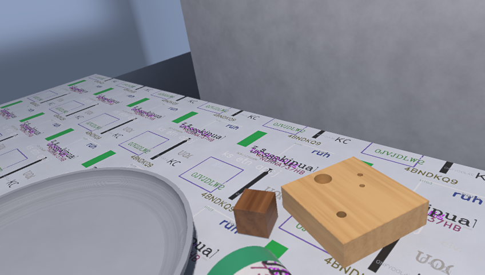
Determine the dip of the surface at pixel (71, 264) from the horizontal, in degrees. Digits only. 0
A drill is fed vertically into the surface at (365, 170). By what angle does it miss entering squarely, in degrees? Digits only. 0
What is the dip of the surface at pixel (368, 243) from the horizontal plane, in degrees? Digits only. 90
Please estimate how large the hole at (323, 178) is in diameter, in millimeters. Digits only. 16
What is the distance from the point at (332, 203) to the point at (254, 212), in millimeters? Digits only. 65
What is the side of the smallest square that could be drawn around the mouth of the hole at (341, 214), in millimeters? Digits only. 8
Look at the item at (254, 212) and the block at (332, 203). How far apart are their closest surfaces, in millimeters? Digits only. 11
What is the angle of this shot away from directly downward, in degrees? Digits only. 63
